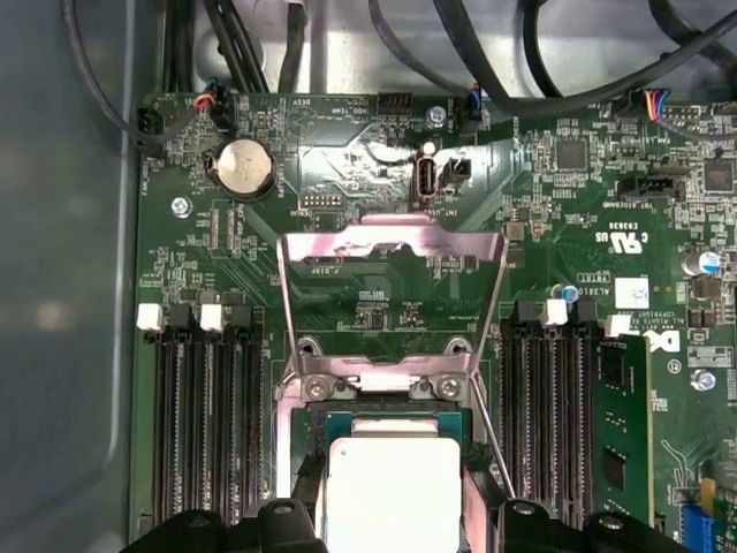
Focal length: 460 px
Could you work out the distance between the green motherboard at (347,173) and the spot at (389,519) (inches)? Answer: 4.8 in
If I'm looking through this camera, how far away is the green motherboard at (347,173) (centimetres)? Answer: 17.1 cm
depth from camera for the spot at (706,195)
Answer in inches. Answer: 6.9 in
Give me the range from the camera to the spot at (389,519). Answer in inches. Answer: 5.8 in
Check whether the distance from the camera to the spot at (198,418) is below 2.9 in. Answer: no
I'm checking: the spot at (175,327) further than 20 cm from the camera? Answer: no
